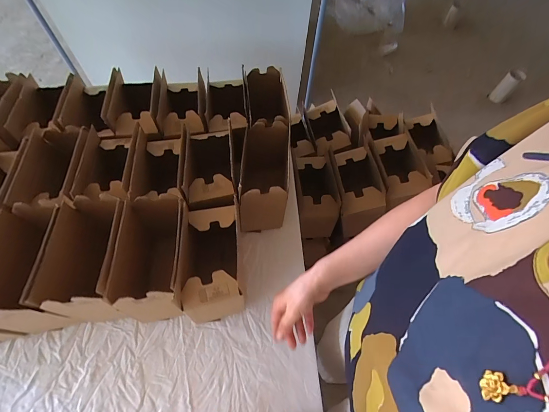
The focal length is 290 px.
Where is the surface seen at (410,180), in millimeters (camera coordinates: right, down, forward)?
(383, -71, 808)

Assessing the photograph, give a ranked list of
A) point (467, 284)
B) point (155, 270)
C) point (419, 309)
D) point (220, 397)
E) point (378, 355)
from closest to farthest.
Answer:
point (467, 284) → point (419, 309) → point (378, 355) → point (220, 397) → point (155, 270)

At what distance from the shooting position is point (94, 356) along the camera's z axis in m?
0.571

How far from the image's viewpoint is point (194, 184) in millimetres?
635

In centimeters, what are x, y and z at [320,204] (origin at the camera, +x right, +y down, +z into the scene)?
(14.0, -0.5, 85.8)

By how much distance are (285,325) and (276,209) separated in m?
0.259

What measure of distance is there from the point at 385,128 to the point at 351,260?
0.820 meters

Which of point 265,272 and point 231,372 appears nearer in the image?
point 231,372

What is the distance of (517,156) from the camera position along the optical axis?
232 millimetres

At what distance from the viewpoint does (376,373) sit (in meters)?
0.309

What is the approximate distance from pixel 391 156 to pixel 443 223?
0.666 m

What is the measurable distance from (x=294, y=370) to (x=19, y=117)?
86.5cm

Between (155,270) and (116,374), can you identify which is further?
(155,270)

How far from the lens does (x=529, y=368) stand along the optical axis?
0.529 feet

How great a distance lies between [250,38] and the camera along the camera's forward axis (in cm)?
67.0

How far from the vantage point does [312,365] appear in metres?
0.566

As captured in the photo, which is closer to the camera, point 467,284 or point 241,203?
point 467,284

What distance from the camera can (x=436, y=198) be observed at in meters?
0.383

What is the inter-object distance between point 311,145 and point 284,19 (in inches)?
19.96

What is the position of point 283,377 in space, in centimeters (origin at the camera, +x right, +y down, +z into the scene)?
(1.7, 33.5, 55.7)

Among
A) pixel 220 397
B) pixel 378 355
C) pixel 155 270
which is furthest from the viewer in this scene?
pixel 155 270

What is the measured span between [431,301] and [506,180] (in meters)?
0.116

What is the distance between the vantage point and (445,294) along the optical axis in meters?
0.229
